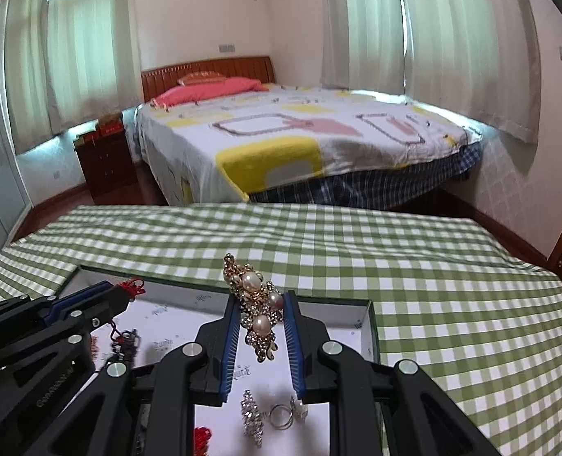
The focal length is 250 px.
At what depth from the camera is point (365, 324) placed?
7.76 inches

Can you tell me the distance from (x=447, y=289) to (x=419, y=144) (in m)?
0.69

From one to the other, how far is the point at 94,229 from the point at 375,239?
0.47 meters

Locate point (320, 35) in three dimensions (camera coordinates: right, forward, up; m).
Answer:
(0.381, 1.690, 1.666)

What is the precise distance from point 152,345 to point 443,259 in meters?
0.35

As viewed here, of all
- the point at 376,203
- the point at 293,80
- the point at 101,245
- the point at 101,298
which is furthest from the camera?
the point at 293,80

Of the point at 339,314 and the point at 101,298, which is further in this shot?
the point at 339,314

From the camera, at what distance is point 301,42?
1905 millimetres

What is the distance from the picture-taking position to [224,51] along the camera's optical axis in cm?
208.9

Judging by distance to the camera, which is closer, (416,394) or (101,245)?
(416,394)

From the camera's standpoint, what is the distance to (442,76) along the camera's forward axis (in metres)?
1.01

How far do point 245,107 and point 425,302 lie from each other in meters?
0.98

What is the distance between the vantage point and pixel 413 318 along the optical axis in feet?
0.70

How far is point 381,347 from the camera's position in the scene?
19.3 centimetres

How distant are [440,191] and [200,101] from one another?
1.74 metres

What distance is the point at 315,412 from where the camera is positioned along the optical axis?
14.8 cm

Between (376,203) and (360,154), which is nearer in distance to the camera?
(360,154)

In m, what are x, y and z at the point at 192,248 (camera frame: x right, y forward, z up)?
(-0.113, 0.305, -0.026)

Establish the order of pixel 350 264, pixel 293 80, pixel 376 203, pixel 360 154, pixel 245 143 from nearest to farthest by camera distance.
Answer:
pixel 350 264, pixel 245 143, pixel 360 154, pixel 376 203, pixel 293 80

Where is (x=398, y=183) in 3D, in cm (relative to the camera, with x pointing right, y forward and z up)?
(37.1, 72.3, 14.2)

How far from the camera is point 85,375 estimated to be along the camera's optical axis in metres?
0.07

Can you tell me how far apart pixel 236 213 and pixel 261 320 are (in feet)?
1.02

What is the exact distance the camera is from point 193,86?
174.2 centimetres
